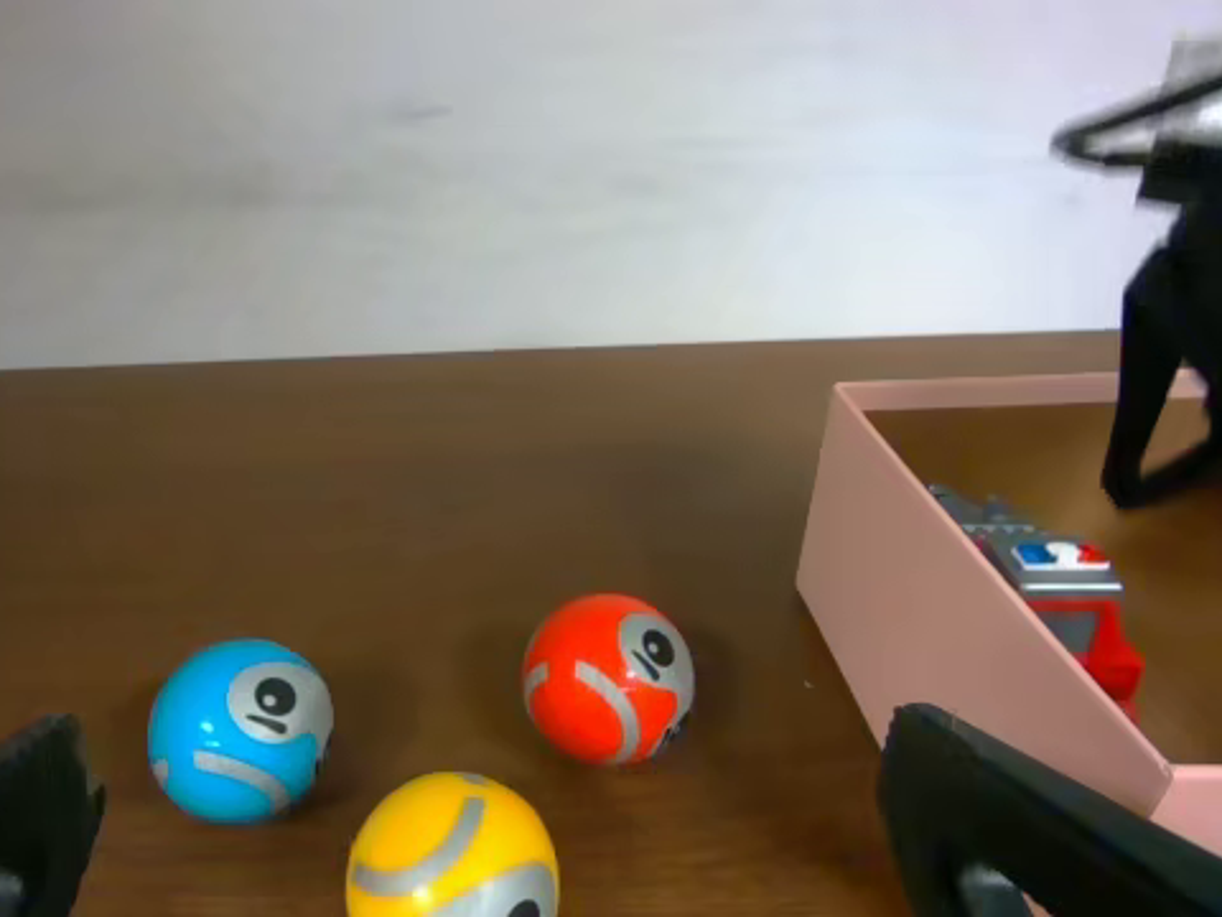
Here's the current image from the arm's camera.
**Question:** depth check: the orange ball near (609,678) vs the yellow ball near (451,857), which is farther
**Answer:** orange ball

